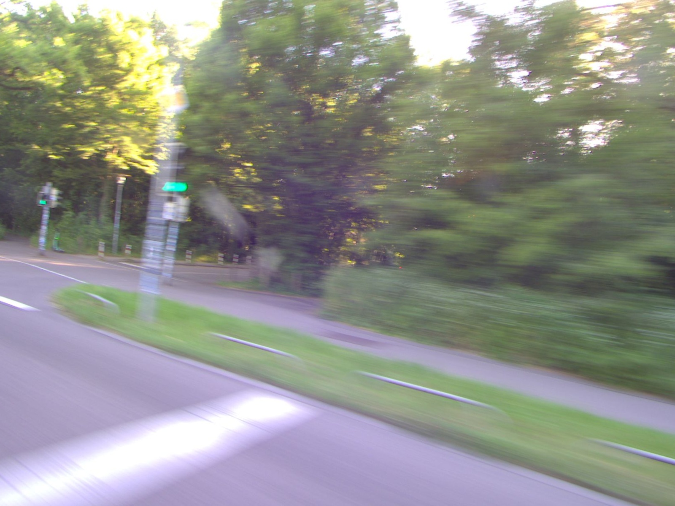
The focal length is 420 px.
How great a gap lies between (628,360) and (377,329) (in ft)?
15.3

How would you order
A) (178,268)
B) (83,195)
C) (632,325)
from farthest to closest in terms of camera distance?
(83,195)
(178,268)
(632,325)

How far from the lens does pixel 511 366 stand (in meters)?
7.81

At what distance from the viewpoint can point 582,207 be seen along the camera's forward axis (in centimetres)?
991

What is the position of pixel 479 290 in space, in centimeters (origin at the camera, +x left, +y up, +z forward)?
(-320, -81, 954)

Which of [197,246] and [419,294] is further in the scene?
[197,246]

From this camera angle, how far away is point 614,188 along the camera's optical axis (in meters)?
8.65

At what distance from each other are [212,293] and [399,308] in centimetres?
707

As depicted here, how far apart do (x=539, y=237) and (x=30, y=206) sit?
4050cm

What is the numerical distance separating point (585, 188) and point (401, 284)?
4362 mm

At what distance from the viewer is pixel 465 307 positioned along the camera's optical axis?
353 inches

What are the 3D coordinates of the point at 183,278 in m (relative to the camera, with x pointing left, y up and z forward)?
(6.65, -1.07, 17.61)

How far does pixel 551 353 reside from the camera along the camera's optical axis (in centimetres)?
804

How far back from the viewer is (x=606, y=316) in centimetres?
824

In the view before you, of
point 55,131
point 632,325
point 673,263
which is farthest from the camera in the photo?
point 55,131

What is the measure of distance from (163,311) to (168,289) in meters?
5.16

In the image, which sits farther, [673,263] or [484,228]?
[673,263]

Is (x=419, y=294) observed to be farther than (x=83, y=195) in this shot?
No

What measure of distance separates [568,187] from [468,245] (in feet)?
7.72

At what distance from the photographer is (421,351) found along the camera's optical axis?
8076 mm

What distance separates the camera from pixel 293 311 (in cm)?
1132

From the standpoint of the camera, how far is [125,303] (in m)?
8.28

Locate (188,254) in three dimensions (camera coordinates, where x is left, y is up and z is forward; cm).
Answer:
(1016, -12, 2787)
